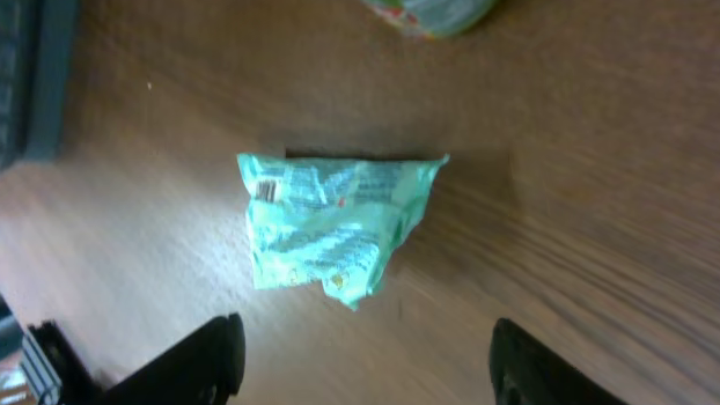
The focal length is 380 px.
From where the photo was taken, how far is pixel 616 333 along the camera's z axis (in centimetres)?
15.1

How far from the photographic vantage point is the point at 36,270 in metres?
0.437

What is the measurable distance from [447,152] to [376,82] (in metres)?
0.054

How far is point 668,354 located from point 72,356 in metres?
0.509

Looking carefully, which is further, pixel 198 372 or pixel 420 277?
pixel 420 277

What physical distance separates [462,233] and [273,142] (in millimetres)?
130

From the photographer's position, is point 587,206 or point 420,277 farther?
point 420,277

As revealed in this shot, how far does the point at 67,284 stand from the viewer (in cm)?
39.8

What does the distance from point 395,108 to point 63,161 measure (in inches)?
15.13

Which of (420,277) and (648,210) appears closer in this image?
(648,210)

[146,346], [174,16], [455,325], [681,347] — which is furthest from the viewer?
[146,346]

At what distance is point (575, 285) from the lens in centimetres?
15.7

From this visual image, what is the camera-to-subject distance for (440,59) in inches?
7.15

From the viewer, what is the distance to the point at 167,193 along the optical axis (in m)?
0.299

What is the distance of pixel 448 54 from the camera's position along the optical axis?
18.0cm

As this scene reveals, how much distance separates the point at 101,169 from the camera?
1.148 feet

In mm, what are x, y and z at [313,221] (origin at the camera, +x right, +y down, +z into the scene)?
(-23, 9, 184)

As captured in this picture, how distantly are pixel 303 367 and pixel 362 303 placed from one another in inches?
2.52

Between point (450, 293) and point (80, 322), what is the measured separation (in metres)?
0.401

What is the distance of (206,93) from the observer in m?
0.269

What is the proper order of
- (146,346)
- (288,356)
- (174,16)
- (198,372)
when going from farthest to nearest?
(146,346), (174,16), (288,356), (198,372)

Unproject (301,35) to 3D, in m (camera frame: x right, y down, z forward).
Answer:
(-0.035, -0.100, 0.223)

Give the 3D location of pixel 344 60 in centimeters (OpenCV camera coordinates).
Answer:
(-0.9, -7.9, 20.9)
